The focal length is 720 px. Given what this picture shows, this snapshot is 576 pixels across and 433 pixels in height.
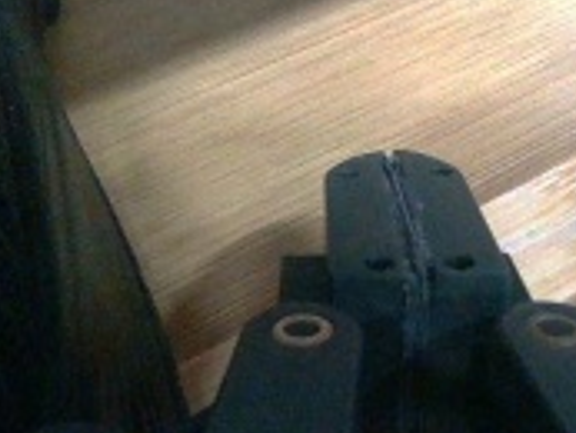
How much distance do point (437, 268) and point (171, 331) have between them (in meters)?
0.053

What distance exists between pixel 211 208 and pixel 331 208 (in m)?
0.042

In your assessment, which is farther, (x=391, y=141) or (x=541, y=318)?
(x=391, y=141)

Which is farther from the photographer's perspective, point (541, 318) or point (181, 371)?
point (181, 371)

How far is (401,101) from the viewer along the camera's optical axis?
136 millimetres

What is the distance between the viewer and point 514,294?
0.274ft

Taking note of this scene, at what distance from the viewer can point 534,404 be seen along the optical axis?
0.202 ft

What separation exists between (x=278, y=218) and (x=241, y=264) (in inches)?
0.42

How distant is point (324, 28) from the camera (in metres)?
0.146

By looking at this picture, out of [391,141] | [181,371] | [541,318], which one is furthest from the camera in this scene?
[391,141]

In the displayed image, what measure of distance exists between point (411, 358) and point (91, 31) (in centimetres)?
10.4

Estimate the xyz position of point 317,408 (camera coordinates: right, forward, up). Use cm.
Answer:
(0.3, 6.1, -1.6)

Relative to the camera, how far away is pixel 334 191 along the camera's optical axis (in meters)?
0.091

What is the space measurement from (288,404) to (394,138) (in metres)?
0.079

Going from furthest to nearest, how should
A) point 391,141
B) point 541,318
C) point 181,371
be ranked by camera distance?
point 391,141
point 181,371
point 541,318

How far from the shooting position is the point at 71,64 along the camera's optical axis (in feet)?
0.476

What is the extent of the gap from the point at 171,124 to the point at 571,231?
73 mm

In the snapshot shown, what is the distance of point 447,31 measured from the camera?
144 mm

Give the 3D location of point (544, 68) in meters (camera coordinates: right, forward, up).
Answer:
(0.050, 0.138, 0.029)

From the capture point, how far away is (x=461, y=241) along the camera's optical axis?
80 mm

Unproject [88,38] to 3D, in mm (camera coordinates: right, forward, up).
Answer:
(-41, 148, 37)

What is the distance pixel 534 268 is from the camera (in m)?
0.112
